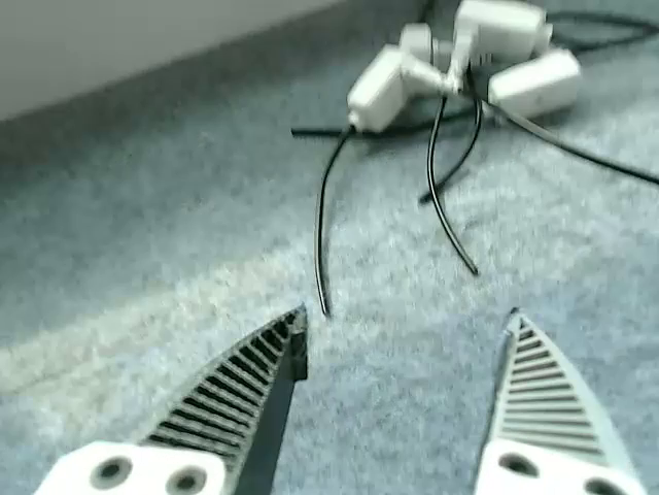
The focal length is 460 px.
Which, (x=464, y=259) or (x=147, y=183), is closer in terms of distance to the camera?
(x=464, y=259)

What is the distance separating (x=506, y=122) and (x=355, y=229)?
4.47 inches

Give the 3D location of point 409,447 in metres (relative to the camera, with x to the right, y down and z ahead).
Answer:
(0.032, 0.079, 0.186)

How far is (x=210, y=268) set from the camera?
0.833ft

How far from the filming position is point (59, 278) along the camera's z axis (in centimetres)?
27.3

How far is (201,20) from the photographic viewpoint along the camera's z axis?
41.0cm

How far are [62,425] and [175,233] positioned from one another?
0.112 meters

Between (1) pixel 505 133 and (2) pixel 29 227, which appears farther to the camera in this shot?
(2) pixel 29 227

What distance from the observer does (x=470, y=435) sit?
0.606ft

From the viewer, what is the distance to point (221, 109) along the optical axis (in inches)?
12.96

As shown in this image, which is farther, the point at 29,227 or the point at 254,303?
the point at 29,227

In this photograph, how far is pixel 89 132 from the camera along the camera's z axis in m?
0.352

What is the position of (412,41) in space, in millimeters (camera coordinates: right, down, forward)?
(57, -142, 323)

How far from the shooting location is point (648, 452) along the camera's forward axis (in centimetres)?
16.8

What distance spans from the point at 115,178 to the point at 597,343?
293 mm

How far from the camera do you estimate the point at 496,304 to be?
210 millimetres

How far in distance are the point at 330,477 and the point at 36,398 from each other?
15.4 centimetres

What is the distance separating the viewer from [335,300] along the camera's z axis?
0.228 m

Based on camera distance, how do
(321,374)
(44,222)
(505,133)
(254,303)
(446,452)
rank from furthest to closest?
(44,222) → (505,133) → (254,303) → (321,374) → (446,452)

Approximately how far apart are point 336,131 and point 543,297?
15.8 centimetres

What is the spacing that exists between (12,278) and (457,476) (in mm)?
269

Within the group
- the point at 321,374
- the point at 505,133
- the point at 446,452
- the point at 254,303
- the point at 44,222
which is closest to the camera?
the point at 446,452

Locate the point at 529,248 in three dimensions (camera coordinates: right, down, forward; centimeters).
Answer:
(9.5, 0.0, 22.2)
